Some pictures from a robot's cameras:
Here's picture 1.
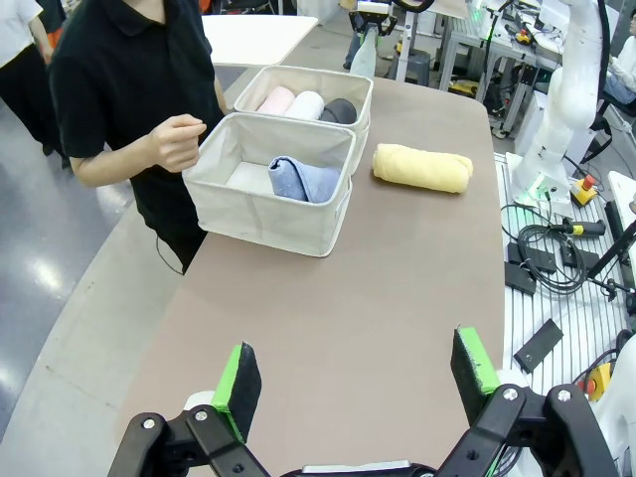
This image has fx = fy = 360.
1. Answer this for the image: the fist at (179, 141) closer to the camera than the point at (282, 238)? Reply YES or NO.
YES
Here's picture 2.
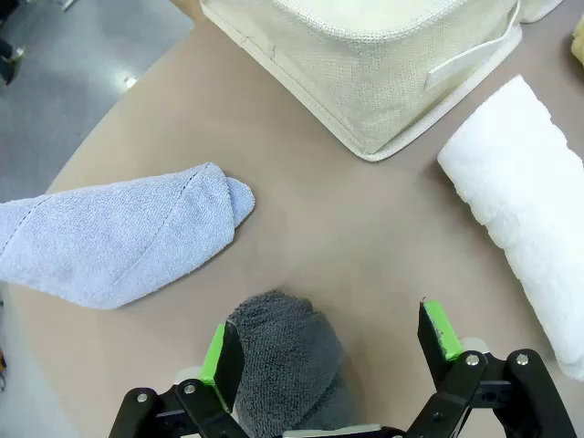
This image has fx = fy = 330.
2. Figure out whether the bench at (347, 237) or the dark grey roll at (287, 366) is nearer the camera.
The dark grey roll
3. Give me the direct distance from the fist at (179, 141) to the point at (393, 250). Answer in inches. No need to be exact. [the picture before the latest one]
17 in
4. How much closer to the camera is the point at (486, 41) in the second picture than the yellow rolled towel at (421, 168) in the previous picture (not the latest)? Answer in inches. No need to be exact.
23 in
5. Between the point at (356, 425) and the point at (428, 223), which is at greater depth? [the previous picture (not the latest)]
The point at (428, 223)
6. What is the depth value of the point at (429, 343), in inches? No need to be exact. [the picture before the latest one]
23 in
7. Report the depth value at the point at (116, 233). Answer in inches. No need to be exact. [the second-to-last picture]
70 in
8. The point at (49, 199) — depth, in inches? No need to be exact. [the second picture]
7 in
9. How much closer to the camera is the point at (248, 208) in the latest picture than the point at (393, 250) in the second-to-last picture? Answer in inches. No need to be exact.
17 in
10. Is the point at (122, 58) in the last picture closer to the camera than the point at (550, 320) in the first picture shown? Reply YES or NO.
NO
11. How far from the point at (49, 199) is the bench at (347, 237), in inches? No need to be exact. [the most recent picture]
9 in
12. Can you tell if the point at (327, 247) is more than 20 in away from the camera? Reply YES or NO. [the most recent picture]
NO
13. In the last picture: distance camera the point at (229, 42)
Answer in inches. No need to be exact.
11 in
